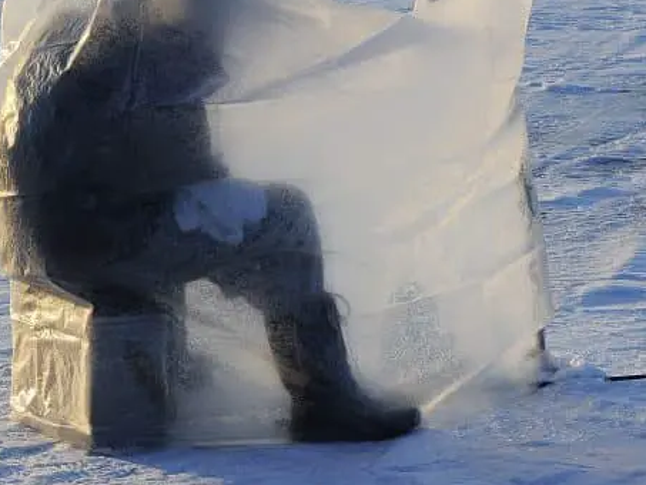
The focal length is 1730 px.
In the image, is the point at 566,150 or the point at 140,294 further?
the point at 566,150

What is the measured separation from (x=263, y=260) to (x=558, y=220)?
6.64ft

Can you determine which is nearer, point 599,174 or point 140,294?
point 140,294

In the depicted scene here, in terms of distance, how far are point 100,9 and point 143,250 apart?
434mm

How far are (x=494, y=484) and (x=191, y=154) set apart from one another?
793 millimetres

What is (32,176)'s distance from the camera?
121 inches

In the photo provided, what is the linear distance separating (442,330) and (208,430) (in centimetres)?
48

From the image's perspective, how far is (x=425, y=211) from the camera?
10.7 ft

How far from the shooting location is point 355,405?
3.26 metres

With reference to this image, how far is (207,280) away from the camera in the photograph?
10.2ft

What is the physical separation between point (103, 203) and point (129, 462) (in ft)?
1.64

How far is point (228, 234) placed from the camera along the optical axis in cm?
306

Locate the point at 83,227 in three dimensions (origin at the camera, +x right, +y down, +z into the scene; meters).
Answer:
(-0.42, -0.03, 3.04)

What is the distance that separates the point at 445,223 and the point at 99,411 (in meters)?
0.74

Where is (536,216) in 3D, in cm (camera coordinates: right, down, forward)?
(43, -5, 355)

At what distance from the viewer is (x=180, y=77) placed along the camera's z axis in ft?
10.0

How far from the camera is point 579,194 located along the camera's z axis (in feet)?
17.2

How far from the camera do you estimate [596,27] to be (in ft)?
27.7

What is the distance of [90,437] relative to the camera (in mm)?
3235

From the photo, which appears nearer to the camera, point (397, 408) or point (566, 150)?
point (397, 408)

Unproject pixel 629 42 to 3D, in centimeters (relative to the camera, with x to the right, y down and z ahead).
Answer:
(141, -92, 806)
